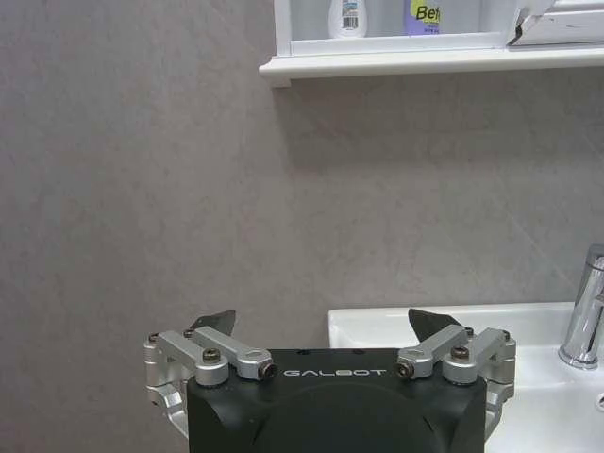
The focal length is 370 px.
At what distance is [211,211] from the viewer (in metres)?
0.601

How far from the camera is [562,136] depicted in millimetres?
556

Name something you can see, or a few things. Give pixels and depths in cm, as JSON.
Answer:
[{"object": "washbasin", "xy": [377, 326], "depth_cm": 61.5}, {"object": "purple-labelled bottle", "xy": [427, 14], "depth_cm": 44.9}, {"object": "chrome tap", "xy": [585, 311], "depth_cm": 54.9}, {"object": "white bottle", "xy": [346, 16], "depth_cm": 45.5}]

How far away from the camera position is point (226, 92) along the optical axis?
55.3 centimetres

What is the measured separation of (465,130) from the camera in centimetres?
55.7

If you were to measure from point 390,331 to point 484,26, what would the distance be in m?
0.470

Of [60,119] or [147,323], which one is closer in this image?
[60,119]

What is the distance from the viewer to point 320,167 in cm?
57.8

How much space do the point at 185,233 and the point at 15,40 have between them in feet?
1.221

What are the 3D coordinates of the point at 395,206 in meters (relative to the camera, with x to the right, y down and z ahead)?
(0.146, -0.039, 0.591)

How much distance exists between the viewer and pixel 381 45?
0.438m

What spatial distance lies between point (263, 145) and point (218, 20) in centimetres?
18.7

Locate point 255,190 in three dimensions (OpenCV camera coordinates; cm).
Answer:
(-7.7, -6.4, 59.0)

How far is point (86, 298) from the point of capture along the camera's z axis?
64.7cm

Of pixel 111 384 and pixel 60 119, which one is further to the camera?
pixel 111 384

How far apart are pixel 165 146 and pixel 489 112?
495mm

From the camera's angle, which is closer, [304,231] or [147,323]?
[304,231]

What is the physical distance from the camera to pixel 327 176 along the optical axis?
58.1 centimetres
